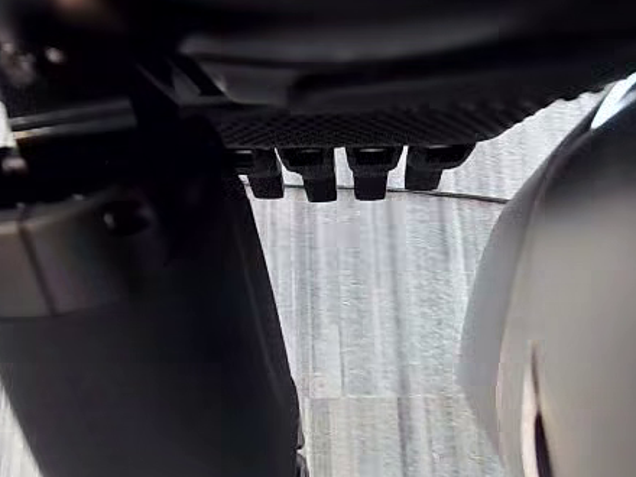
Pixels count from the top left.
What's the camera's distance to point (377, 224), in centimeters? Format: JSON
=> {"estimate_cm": 59.5}
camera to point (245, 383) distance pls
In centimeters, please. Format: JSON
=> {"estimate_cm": 6.2}
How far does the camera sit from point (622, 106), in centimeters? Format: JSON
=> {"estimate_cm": 10.2}
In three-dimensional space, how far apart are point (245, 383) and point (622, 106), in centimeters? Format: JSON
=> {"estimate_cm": 10.5}
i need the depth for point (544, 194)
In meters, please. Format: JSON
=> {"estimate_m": 0.115}
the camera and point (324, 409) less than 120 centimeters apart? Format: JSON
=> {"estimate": true}
